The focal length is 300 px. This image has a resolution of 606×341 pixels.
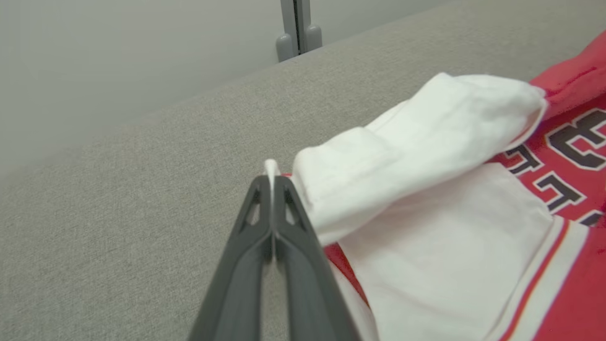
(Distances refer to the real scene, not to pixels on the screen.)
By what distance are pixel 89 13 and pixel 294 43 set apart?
41.1cm

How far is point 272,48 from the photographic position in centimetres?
68.1

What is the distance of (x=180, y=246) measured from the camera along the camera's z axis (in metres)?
0.22

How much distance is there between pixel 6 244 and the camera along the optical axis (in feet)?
0.80

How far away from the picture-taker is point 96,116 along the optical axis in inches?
23.66

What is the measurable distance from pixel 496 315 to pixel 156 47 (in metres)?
0.64

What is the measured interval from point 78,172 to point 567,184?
0.42m

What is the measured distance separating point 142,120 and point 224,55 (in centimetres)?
35.2

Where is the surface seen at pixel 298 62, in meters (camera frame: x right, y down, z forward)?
(-0.006, -0.136, 0.378)

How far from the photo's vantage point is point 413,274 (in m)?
0.18

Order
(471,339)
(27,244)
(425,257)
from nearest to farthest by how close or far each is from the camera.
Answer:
(471,339) < (425,257) < (27,244)

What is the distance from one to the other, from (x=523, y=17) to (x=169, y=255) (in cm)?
48.4

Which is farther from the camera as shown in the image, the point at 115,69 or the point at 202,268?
the point at 115,69

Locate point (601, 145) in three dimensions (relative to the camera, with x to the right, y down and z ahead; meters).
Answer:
(0.218, -0.019, 0.228)

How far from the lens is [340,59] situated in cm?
36.4

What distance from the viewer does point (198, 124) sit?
313 millimetres

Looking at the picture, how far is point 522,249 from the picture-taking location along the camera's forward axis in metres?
0.19

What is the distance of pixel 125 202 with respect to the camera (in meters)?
0.25

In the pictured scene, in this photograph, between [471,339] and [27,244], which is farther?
[27,244]

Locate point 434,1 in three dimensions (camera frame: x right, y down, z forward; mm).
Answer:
(336, -434, 782)

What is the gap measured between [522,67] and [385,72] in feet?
0.43

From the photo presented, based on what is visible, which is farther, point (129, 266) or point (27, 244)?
point (27, 244)

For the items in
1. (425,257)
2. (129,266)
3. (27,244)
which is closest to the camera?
(425,257)
